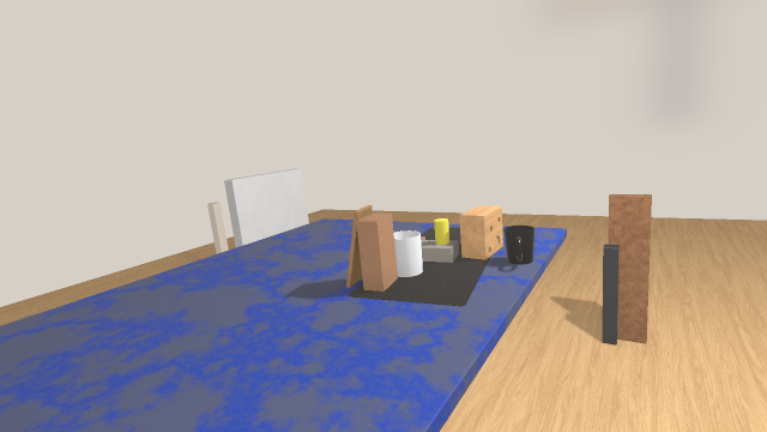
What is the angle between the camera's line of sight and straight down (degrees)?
79
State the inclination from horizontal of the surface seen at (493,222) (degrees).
89
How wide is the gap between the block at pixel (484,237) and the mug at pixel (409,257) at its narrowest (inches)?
5
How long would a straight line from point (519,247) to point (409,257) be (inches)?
10
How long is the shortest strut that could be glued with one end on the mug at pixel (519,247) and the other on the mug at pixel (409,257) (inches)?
8
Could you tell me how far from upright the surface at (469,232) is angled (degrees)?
0
